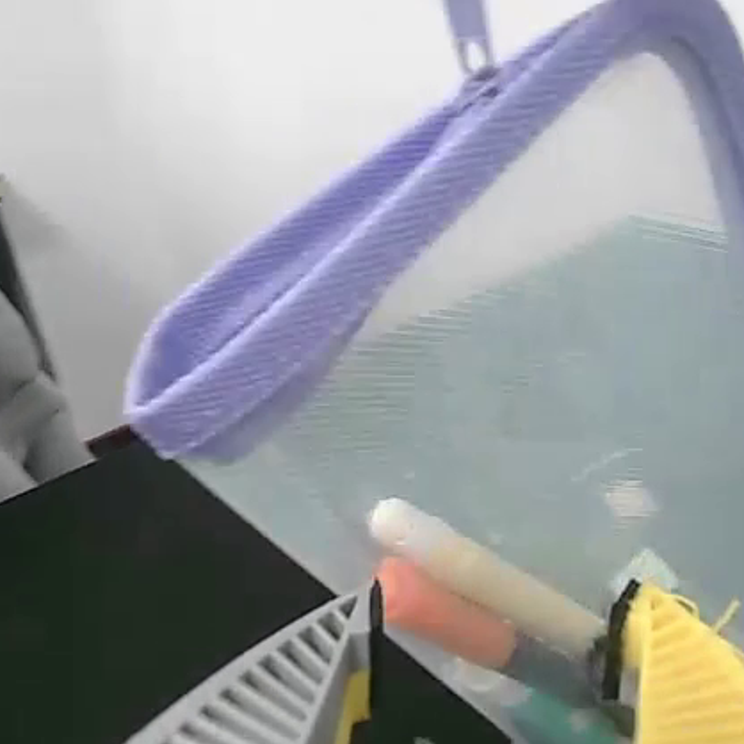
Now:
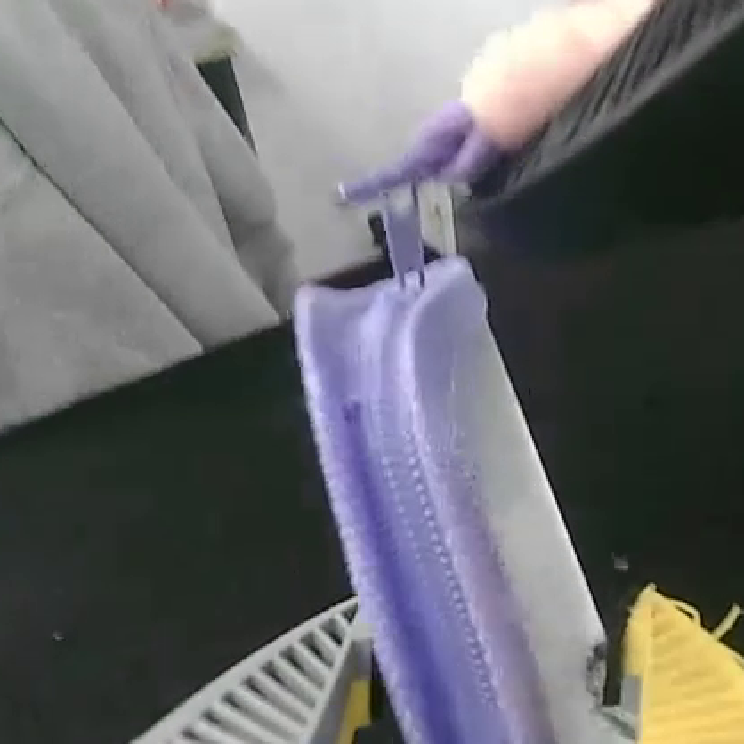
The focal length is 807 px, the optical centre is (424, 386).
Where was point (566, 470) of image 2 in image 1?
hidden
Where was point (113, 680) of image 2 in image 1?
out of view
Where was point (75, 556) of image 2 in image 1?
out of view
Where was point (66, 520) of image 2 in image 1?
out of view
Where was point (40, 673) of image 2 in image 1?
out of view
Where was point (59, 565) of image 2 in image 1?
out of view
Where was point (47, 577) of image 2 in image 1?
out of view
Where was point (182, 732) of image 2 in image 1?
on the gripper
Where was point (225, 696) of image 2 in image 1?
on the gripper
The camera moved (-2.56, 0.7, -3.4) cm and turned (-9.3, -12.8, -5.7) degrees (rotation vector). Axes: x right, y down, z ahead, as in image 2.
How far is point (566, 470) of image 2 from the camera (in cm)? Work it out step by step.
In image 1: hidden, so can't triangulate
Estimated depth ≈ 38.7 cm
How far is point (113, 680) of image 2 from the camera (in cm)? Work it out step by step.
In image 1: out of view, so can't triangulate
Estimated depth ≈ 33.6 cm
